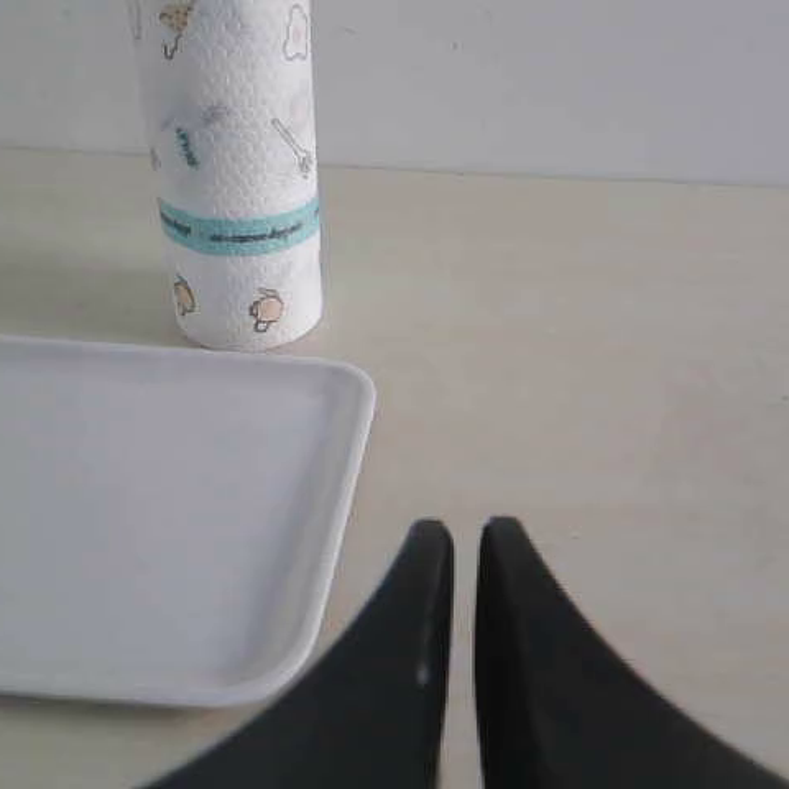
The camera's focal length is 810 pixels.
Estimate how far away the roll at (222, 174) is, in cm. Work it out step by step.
Real size ~ 7.7 cm
Endpoints: (156, 177), (315, 170)
Size in pixels = sqrt((315 - 156)**2 + (177 - 170)**2) = 159 px
Distance = focal length * real size / size in pixels = 810 * 7.7 / 159 = 39.2 cm
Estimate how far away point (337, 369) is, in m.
0.43
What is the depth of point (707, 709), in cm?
28.5
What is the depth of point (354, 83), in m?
0.63
